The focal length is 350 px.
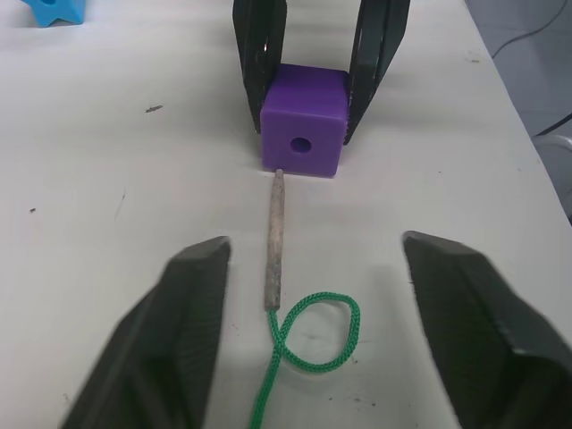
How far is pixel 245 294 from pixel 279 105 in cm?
6.2

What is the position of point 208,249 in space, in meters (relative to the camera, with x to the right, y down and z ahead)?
(-0.018, 0.008, 0.081)

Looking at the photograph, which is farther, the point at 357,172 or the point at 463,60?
the point at 463,60

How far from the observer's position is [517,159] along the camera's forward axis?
143 mm

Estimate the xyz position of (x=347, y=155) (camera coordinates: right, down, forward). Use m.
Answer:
(0.024, -0.023, 0.141)

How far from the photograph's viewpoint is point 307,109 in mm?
115

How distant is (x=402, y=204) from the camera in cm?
13.0

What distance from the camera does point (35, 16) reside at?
0.18m

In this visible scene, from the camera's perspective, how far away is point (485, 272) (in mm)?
69

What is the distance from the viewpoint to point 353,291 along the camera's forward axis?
0.11 m

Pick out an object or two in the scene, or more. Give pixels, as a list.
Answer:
- lace (304, 327)

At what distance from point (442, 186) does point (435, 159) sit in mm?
13

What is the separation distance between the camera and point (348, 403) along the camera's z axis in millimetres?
96

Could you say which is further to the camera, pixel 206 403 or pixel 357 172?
pixel 357 172

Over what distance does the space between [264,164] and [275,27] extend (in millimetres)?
48

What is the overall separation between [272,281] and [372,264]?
34mm

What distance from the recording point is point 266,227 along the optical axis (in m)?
0.12

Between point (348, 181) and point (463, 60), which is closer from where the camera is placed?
point (348, 181)
